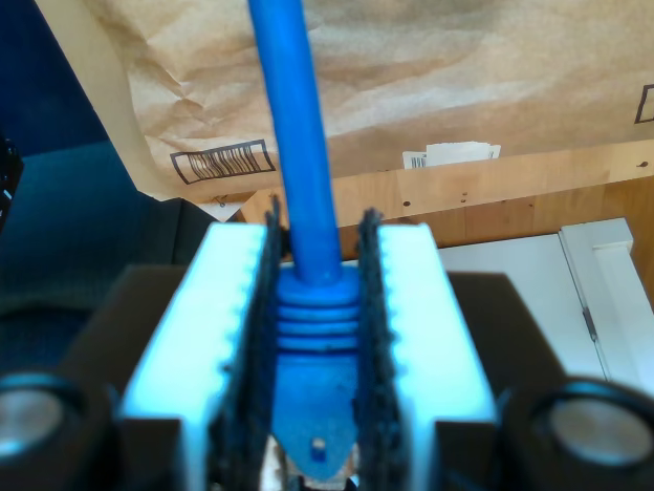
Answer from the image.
From the lens, point [39, 304] is about 1.12 metres away.
The z-distance from the camera to point [615, 334] is 1.89 metres.
Straight-line distance, point [615, 334] to point [585, 291]: 0.17 metres.
The z-distance from the camera to point [541, 308] is 1.99 metres.
